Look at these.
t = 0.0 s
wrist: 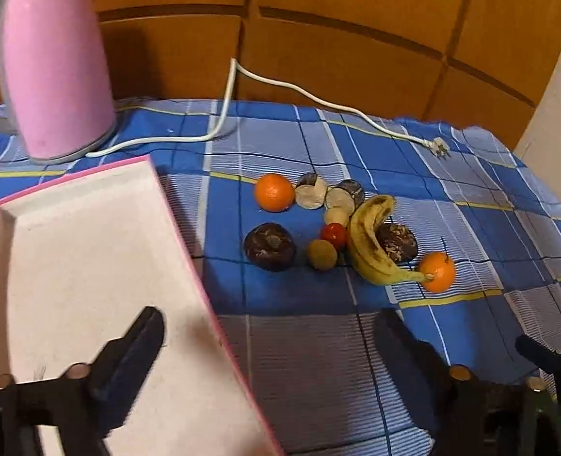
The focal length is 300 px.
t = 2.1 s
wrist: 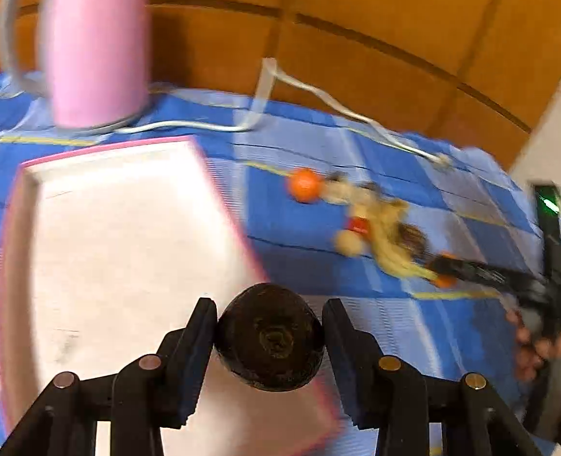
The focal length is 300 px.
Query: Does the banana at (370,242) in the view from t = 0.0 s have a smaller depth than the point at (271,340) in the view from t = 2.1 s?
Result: no
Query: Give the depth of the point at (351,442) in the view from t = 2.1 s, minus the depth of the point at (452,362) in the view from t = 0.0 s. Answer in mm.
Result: -52
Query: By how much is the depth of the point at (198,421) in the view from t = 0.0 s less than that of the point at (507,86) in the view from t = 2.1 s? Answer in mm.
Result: 344
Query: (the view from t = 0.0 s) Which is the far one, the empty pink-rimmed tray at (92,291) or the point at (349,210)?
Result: point at (349,210)
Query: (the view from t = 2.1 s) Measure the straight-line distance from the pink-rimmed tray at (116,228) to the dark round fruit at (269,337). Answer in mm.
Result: 188
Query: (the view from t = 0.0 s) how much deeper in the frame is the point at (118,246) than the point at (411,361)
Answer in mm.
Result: 152
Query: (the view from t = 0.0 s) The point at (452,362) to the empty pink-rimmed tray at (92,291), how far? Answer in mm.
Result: 309
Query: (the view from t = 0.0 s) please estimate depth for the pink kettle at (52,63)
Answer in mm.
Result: 211
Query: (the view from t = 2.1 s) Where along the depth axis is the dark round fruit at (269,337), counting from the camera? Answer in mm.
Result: 99
